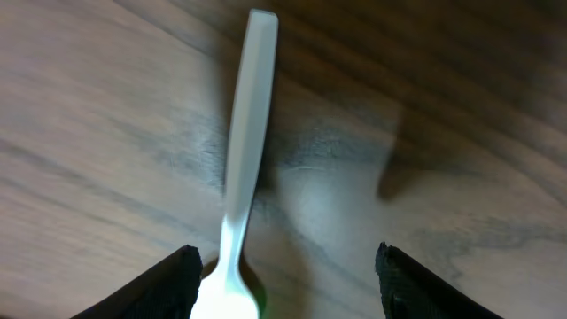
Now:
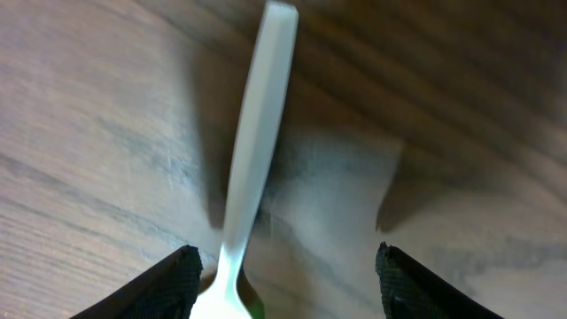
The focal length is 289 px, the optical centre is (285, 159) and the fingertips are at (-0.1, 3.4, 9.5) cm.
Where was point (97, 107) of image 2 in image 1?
[108, 109]
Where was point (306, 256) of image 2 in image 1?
[300, 241]
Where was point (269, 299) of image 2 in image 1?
[270, 282]
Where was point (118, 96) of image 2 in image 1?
[125, 98]
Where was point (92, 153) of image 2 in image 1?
[107, 150]
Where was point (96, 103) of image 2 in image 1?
[107, 105]
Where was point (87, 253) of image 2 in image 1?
[105, 242]
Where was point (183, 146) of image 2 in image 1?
[186, 141]
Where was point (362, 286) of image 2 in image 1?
[355, 268]
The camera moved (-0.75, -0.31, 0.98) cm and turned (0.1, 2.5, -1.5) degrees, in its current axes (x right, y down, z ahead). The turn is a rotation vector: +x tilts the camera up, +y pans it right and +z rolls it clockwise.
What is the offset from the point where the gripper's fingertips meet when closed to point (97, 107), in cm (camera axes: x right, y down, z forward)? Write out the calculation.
Match in image 1: (108, 109)
Lens distortion: small
Without the rotation = (108, 109) rotated by (-0.1, -2.5, 1.5) degrees = (92, 103)
Shift in x = 92 − 97 = -5 px, too small to triangulate
Depth by eye ≈ 8.9 cm
Right of the camera = (x − centre x) × depth / focal length = (97 − 285) × 8.9 / 289 = -5.8 cm
Down from the camera = (y − centre y) × depth / focal length = (107 − 159) × 8.9 / 289 = -1.6 cm
Offset = (right, down, depth) − fingertips = (-5.8, -1.6, 8.9) − (-0.1, 3.4, 9.5) = (-5.7, -5.0, -0.6) cm
Between the fingers? no
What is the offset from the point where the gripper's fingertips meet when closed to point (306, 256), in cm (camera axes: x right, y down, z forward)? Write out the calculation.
Match in image 1: (300, 241)
Lens distortion: small
Without the rotation = (300, 241) rotated by (-0.1, -2.5, 1.5) degrees = (285, 242)
Shift in x = 285 − 306 = -21 px
Pixels from centre = 285 − 285 = 0 px
Depth = (focal length × move right − pixels from centre × move ahead) / shift = (289 × (-0.75) − 0 × 0.98) / (-21) = (-216.75 − 0) / (-21) = -216.75 / (-21) = 10.3 cm
Right of the camera = (x − centre x) × depth / focal length = (306 − 285) × 10.3 / 289 = 0.7 cm
Down from the camera = (y − centre y) × depth / focal length = (256 − 159) × 10.3 / 289 = 3.5 cm
Offset = (right, down, depth) − fingertips = (0.7, 3.5, 10.3) − (-0.1, 3.4, 9.5) = (0.8, 0.1, 0.8) cm
Between the fingers? maybe
